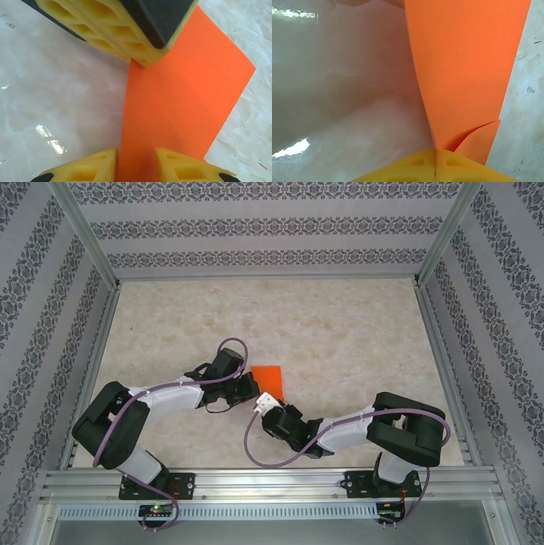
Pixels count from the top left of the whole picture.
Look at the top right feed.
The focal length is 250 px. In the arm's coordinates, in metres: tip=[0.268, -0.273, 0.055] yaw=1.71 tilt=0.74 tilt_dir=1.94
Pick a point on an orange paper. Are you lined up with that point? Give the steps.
Orange paper: at (463, 30)
Spot straight below the gripper: (381, 122)
Offset right in the image ≈ 0.054 m
Offset up in the image ≈ 0.040 m
Image right, in the arm's axes = (cos(yaw), sin(yaw)) = (cos(1.71), sin(1.71)) = (-0.139, 0.990)
Image up, in the arm's axes = (-sin(yaw), cos(yaw)) = (-0.990, -0.139)
Move = offset right * image right + offset up * image up = 0.054 * (-0.139, 0.990) + 0.040 * (-0.990, -0.139) = (-0.047, 0.048) m
Target = tip + move = (0.268, -0.273) + (-0.047, 0.048) = (0.221, -0.225) m
Length of the move = sqrt((-0.047)^2 + 0.048^2) = 0.067 m
Lined up (within 0.02 m)? 0.067 >= 0.02, so no
